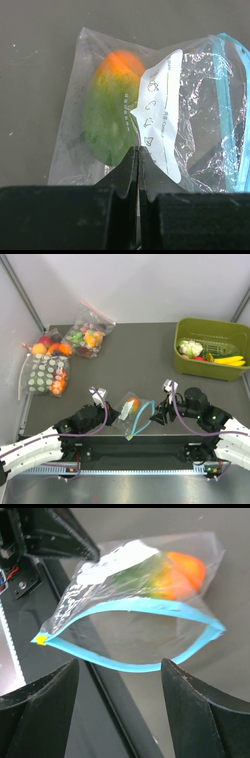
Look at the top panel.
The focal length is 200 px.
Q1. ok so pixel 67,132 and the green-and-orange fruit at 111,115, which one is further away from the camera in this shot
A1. pixel 67,132

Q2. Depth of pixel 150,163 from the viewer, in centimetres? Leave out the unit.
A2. 10.8

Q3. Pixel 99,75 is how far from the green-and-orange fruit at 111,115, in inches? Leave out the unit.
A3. 1.8

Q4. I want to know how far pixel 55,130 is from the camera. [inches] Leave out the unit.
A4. 8.5

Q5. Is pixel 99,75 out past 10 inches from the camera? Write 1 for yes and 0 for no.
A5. 0

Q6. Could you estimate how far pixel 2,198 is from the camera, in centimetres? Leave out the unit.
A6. 3.5

